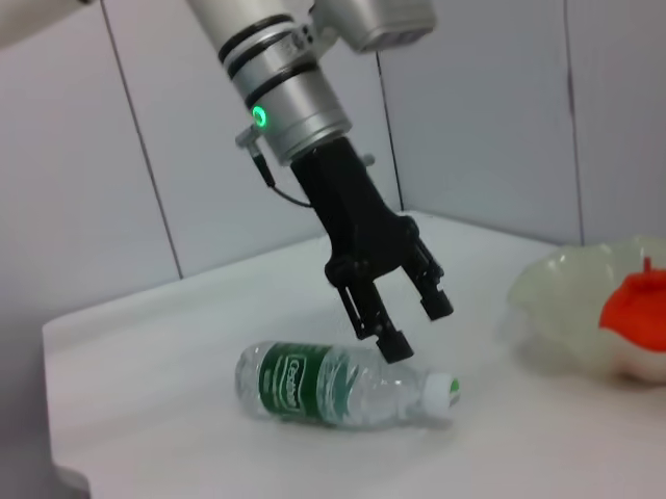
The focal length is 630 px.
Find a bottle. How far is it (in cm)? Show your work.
Pixel: (343, 387)
Edge pixels: (235, 379), (458, 395)
Size in pixels = √((458 - 235)² + (395 - 379)²) = 224 px
Actual size ≈ 18.1 cm
Distance from the camera = focal length × actual size / size in pixels = 630 × 18.1 / 224 = 50.9 cm
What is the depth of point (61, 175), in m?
0.850
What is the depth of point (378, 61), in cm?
102.8
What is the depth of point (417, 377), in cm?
46.2
